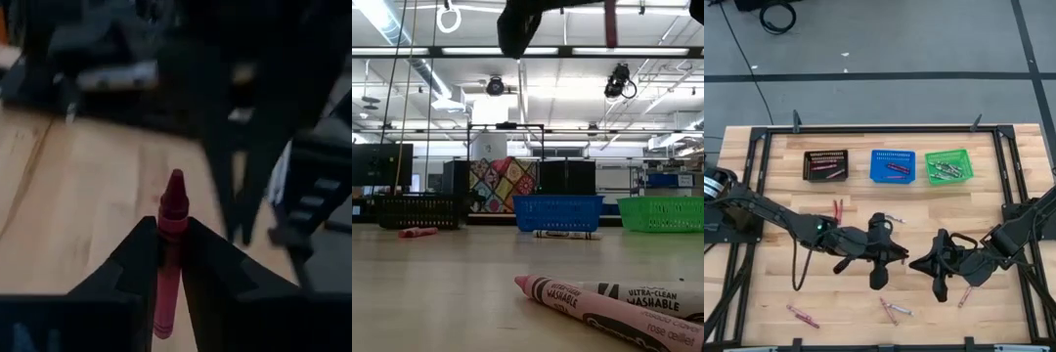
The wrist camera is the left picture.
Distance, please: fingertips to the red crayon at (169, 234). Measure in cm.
1.7 centimetres
